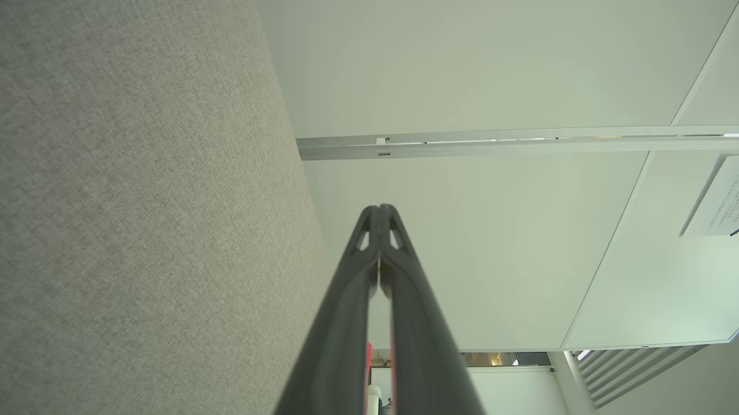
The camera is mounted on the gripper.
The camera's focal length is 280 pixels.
[request] Where along the depth axis is the spot at pixel (x=632, y=320), counting from the camera? In m, please.
[reply] Roughly 0.987 m.
[request] From the viewpoint of this shot, is the spot at pixel (x=98, y=365) under 0.3 m away?
[reply] Yes.
[request] How far into the scene is the spot at pixel (x=378, y=65), counting from the camera? In m, please.
[reply] Roughly 0.607 m.
[request] Quick one: depth of the spot at pixel (x=256, y=221)? In m, please.
[reply] Roughly 0.281 m.
[request] Compare the depth of the spot at pixel (x=186, y=396) and the spot at pixel (x=256, y=265). Which is farther?
[reply] The spot at pixel (x=256, y=265).
